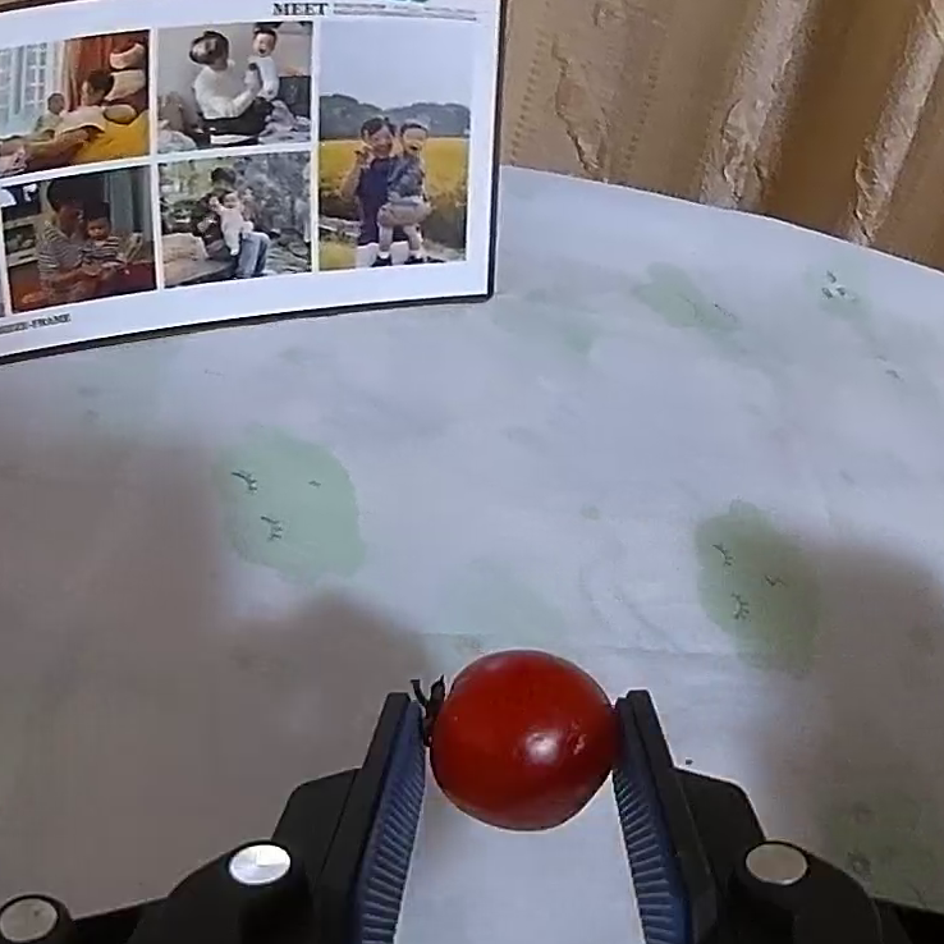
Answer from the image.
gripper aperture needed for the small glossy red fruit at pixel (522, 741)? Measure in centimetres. 2.7
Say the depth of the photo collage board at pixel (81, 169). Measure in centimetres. 24.6
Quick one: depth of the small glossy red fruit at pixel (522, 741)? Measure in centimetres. 10.8
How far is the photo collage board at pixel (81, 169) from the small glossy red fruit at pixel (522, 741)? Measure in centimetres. 27.1
